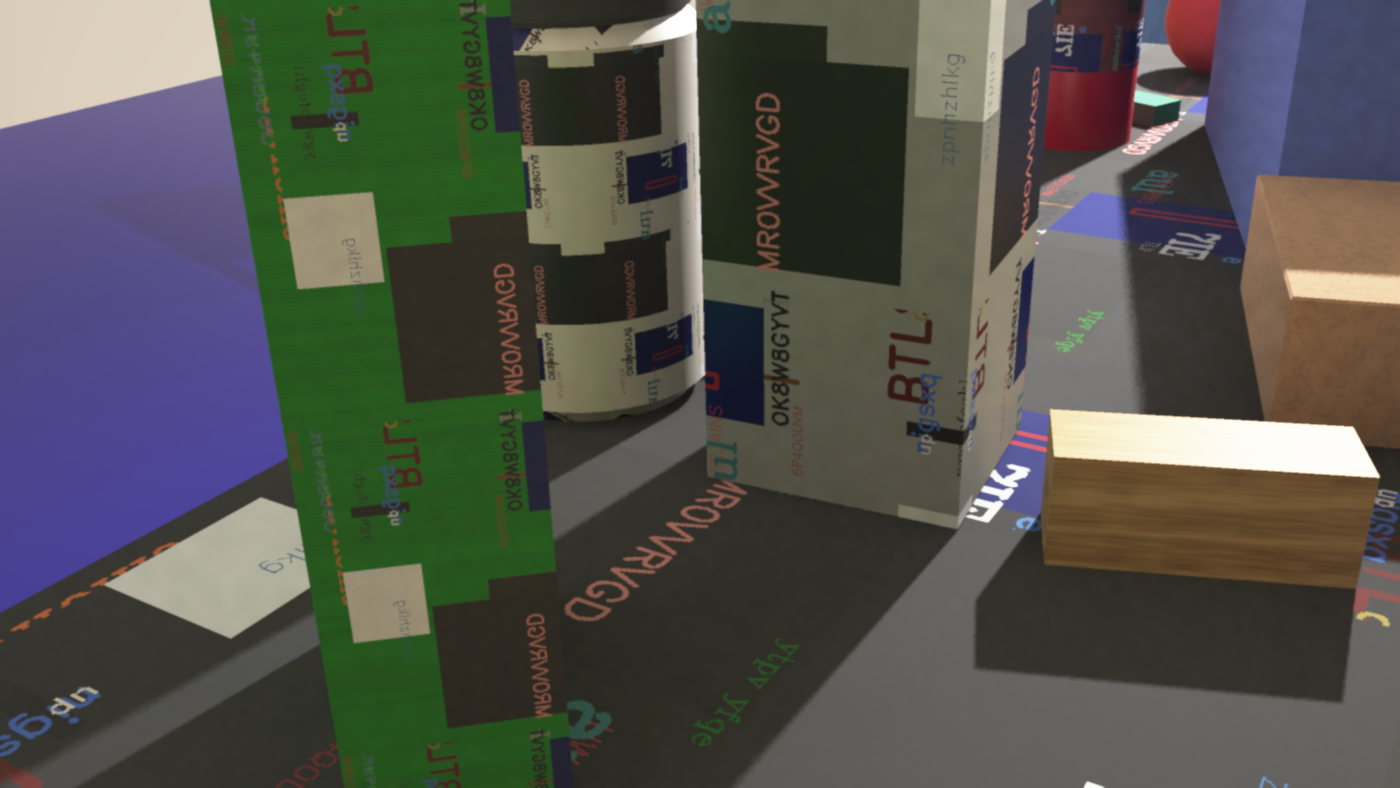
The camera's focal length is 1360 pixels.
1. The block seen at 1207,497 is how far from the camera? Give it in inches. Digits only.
13.0
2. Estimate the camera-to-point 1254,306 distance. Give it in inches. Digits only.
18.4
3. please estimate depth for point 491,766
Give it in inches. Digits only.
9.9
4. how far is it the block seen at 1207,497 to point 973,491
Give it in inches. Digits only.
2.5
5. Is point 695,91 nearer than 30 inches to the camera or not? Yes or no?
Yes
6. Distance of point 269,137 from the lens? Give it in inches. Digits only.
7.8
